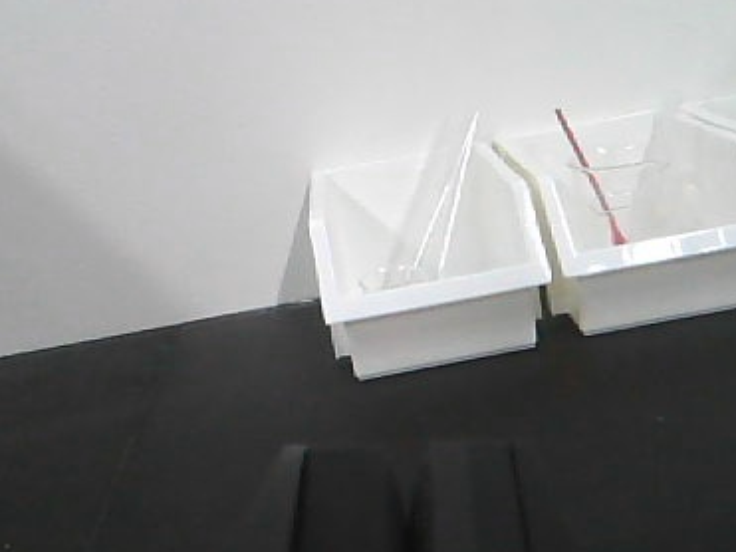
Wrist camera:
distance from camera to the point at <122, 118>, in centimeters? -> 82.4 cm
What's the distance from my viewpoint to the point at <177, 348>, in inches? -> 32.0 in
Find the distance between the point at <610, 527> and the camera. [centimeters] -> 46.0 cm
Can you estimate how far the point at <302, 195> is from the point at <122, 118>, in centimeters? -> 16.2 cm
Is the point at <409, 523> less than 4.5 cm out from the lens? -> No
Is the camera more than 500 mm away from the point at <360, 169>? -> Yes
